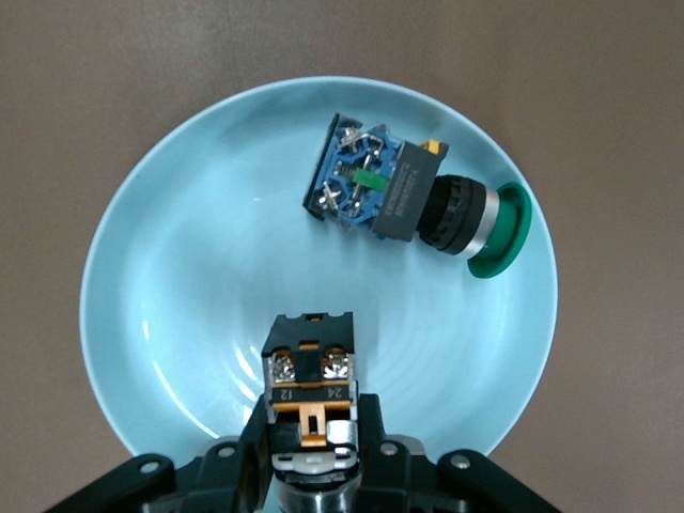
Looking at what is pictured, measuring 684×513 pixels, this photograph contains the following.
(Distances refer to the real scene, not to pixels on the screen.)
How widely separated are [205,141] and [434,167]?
0.081 meters

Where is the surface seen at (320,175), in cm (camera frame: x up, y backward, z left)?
(3.0, -14.4, 0.9)

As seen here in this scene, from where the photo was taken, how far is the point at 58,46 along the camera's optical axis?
144 mm

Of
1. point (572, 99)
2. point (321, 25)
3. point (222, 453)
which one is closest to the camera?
point (222, 453)

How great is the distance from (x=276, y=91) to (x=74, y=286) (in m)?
0.110

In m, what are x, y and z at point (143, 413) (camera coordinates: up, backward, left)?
(-0.062, -0.167, 0.082)

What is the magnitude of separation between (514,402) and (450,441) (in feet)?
0.119

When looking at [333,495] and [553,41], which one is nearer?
[333,495]

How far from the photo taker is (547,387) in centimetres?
20.6

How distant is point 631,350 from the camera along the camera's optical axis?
0.209 meters

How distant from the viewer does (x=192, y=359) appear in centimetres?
17.4

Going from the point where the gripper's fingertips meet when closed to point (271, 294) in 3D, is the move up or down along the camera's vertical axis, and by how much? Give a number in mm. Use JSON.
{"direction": "up", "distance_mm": 48}

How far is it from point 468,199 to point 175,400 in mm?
144

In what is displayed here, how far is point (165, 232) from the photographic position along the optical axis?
159 millimetres

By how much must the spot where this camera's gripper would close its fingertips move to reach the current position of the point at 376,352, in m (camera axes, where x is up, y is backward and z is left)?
(0.022, -0.021, -0.024)

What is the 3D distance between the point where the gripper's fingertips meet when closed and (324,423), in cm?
4.0

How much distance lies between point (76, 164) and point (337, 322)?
4.46 inches

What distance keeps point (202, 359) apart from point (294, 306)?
4.5 cm

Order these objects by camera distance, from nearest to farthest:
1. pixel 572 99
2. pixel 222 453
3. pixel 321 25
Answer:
1. pixel 222 453
2. pixel 321 25
3. pixel 572 99

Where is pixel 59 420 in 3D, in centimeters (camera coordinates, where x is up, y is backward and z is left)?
(-6.7, -17.3, 12.1)

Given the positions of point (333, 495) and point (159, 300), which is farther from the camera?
point (159, 300)

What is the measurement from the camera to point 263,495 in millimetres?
130

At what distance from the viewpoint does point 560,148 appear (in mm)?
179

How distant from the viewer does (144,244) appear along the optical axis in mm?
157

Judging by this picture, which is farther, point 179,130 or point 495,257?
point 495,257

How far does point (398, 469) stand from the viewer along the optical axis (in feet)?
0.355

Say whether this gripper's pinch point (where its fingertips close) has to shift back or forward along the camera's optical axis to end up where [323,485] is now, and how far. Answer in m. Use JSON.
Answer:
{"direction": "back", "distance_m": 0.037}
